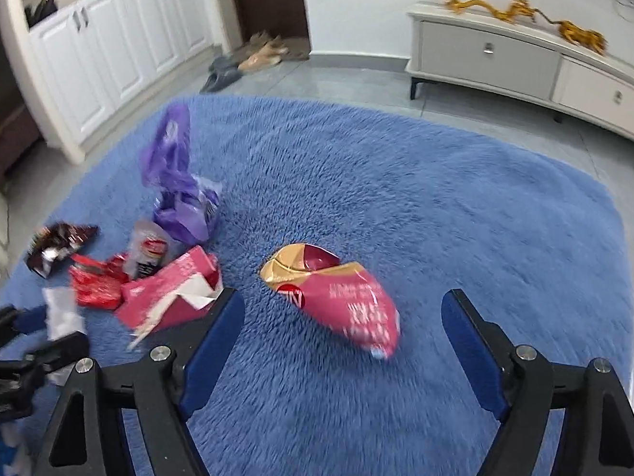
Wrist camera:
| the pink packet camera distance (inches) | 4.9 |
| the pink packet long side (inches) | 2.8 |
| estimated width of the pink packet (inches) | 1.3 |
